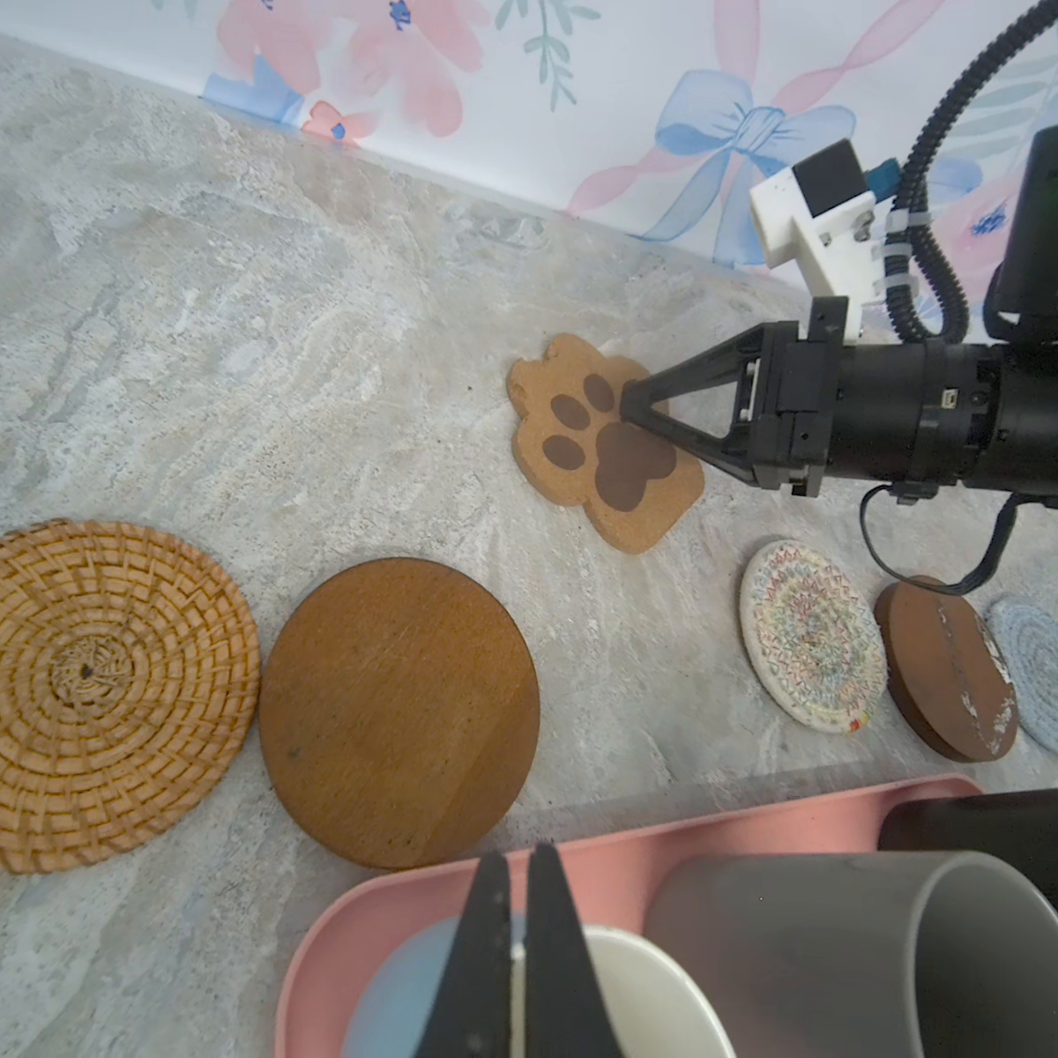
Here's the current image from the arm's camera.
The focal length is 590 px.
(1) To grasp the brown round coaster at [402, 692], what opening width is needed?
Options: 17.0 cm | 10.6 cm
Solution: 10.6 cm
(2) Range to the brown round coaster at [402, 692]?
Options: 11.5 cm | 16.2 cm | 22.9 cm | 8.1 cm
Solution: 22.9 cm
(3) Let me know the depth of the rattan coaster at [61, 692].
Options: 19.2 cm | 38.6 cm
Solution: 19.2 cm
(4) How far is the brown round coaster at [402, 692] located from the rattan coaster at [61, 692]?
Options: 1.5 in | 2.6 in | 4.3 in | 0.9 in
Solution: 4.3 in
